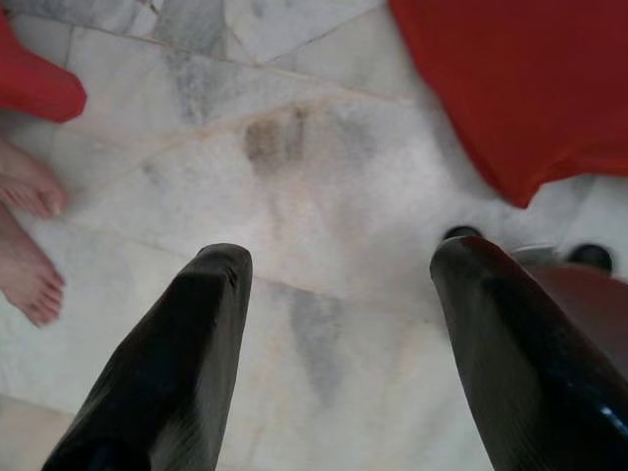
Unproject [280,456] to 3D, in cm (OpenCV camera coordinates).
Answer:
(-5.6, 36.5, 65.7)

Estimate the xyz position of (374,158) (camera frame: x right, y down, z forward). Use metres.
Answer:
(0.092, -0.118, 0.609)

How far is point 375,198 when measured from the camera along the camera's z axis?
2.010ft

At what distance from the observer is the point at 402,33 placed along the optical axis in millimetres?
571

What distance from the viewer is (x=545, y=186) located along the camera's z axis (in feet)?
1.948

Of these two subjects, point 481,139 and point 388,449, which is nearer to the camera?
point 481,139

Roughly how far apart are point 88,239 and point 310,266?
370mm

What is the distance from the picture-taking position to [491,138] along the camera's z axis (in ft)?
1.644

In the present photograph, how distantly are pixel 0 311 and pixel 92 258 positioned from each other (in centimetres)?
19.7

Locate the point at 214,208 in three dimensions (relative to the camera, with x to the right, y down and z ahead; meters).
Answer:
(-0.158, -0.043, 0.634)

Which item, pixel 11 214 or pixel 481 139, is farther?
pixel 11 214

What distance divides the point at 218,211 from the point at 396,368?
1.228 ft

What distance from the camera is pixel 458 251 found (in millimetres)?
93

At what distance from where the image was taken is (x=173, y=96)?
24.79 inches

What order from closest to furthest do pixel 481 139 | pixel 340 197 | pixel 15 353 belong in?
1. pixel 481 139
2. pixel 340 197
3. pixel 15 353

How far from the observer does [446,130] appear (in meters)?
0.598

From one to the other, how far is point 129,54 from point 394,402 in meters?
0.696

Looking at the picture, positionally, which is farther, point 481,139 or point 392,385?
point 392,385

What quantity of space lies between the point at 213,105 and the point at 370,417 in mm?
555

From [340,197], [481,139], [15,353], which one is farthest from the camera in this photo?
[15,353]

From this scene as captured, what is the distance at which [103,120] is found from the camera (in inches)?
25.34

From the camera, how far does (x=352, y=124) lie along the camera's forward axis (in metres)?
0.609

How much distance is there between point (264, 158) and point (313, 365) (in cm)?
33.8
